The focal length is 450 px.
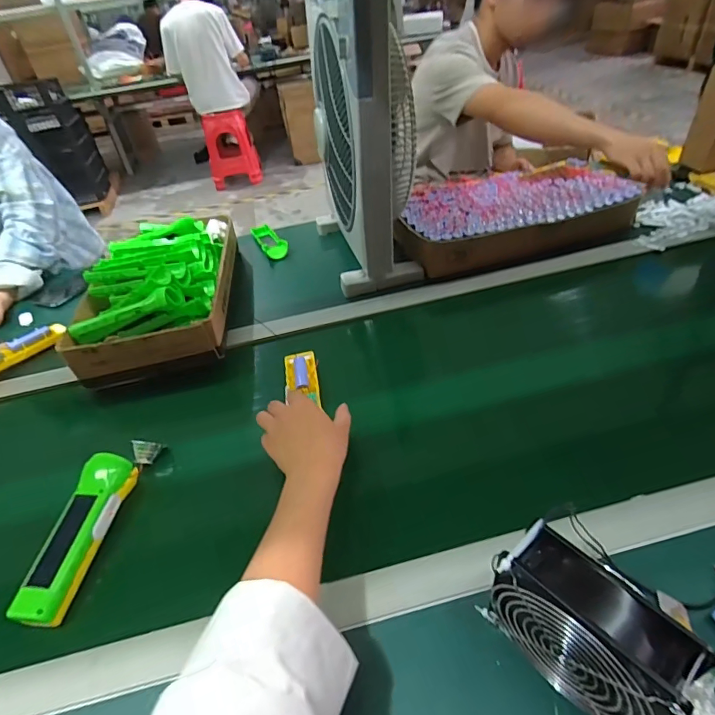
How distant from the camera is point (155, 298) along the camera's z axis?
0.639m

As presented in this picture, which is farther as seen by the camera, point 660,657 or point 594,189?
point 594,189

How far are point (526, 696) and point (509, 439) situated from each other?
2.184 feet

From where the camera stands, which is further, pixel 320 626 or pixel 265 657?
pixel 320 626

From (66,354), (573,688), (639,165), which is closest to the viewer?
(573,688)

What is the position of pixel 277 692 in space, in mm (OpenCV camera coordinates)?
(-45, 187, 252)

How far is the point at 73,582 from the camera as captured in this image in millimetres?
438

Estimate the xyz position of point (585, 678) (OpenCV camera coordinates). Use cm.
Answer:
(15.0, 21.1, 29.6)

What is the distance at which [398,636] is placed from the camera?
37.8 centimetres

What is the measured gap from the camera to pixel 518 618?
33.2 cm

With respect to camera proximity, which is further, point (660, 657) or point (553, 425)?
point (553, 425)

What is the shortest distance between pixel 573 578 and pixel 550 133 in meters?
0.983

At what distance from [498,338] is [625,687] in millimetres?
715

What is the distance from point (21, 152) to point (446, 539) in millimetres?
1221

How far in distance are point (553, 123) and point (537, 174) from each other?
0.164m

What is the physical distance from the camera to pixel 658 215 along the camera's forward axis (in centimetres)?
86.3

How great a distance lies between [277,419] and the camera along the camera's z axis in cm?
49.1

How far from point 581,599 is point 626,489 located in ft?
2.284

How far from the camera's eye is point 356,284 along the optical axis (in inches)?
30.69

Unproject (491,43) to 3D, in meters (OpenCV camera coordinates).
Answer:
(0.343, -0.802, 1.150)

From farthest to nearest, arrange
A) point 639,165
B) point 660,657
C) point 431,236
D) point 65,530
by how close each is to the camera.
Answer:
point 639,165 → point 431,236 → point 65,530 → point 660,657

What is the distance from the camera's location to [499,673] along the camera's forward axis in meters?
0.353

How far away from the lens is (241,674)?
0.250 meters
